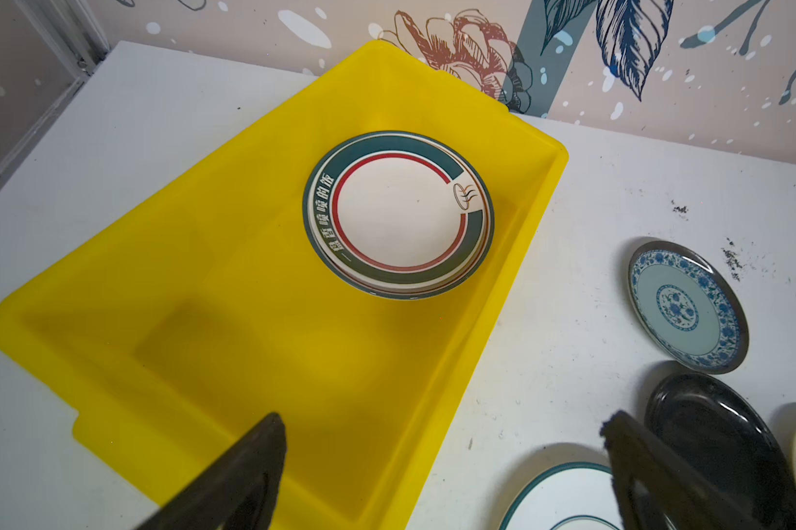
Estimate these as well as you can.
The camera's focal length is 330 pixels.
To line the gripper up with the yellow plastic bin at column 262, row 341, it needs to move 0.154 m left.
The remaining forward travel before the fingers are even with the yellow plastic bin at column 262, row 341 is 0.151 m.
